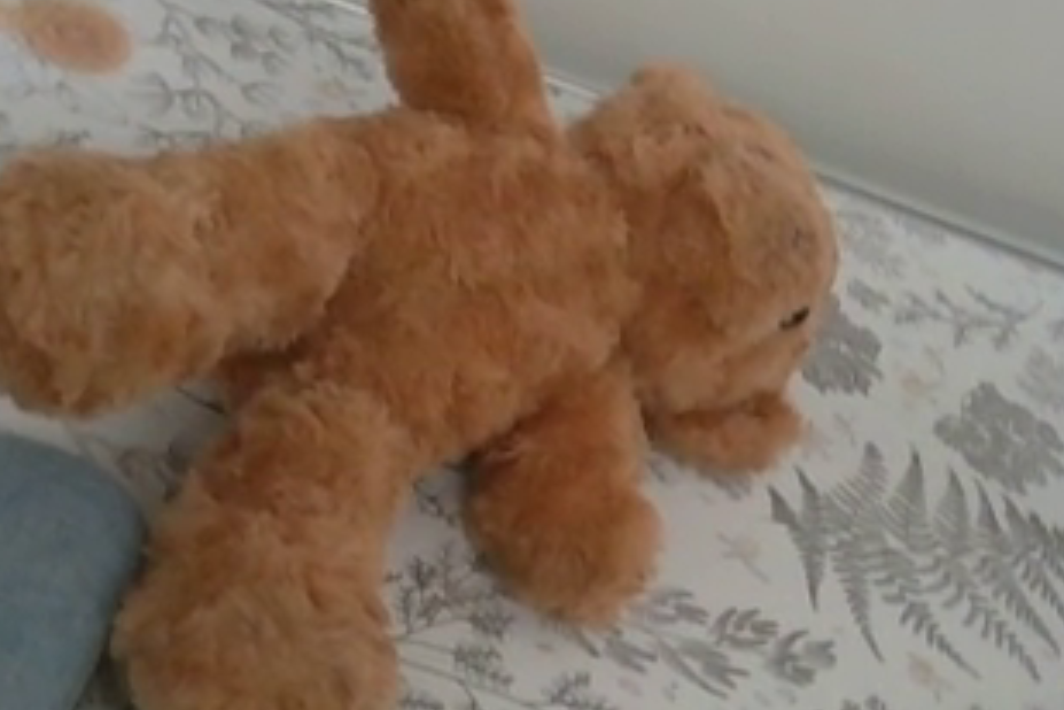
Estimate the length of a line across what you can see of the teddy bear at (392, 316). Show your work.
Physical size ≈ 17.2 cm
Edge pixels: (271, 131), (596, 627)
Size in the image = sqrt((596 - 271)^2 + (627 - 131)^2) = 593 px
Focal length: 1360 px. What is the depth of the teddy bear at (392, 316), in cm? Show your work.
Depth = focal length * physical size / size in the image = 1360 * 17.2 / 593 = 39.4 cm
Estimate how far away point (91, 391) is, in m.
0.294
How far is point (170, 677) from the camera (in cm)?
29.5
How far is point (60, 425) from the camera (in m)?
0.379
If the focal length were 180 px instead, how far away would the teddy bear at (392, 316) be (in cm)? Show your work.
Depth = focal length * physical size / size in the image = 180 * 17.2 / 593 = 5.2 cm
